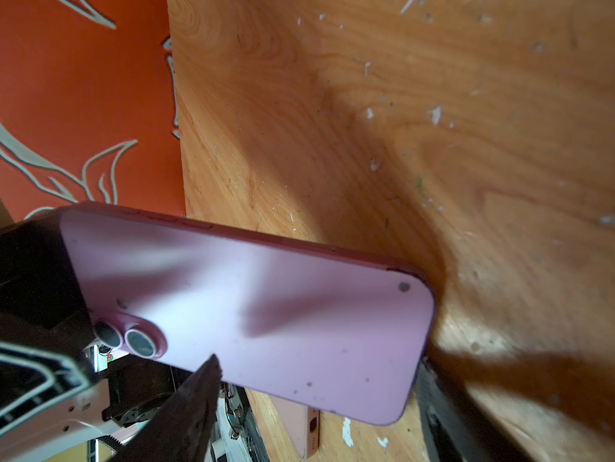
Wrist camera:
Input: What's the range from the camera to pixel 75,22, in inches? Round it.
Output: 14 inches
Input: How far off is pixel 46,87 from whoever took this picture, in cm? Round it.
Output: 39 centimeters
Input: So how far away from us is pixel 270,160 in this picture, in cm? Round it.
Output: 17 centimeters
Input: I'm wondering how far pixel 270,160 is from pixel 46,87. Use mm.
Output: 440 millimeters
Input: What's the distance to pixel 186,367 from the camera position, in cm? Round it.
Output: 13 centimeters
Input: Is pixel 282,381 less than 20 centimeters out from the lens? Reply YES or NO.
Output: YES
